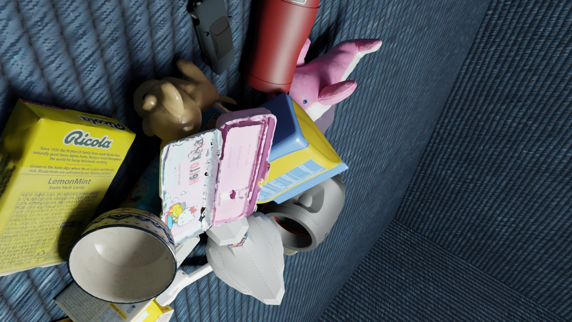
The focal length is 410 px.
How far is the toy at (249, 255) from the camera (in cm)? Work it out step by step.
Endpoints: (259, 212), (260, 301)
True size: about 16.2 cm
Size in the image = sqrt((260 - 259)^2 + (301 - 212)^2) = 89 px
Depth = focal length * true size / size in the image = 410 * 16.2 / 89 = 74.6 cm
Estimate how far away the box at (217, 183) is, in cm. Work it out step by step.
Endpoints: (267, 109), (175, 243)
True size: about 20.9 cm
Size in the image = sqrt((267 - 175)^2 + (243 - 109)^2) = 163 px
Depth = focal length * true size / size in the image = 410 * 20.9 / 163 = 52.6 cm
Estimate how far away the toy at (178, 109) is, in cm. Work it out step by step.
Endpoints: (142, 129), (209, 80)
True size: about 9.9 cm
Size in the image = sqrt((209 - 142)^2 + (129 - 80)^2) = 83 px
Depth = focal length * true size / size in the image = 410 * 9.9 / 83 = 48.9 cm
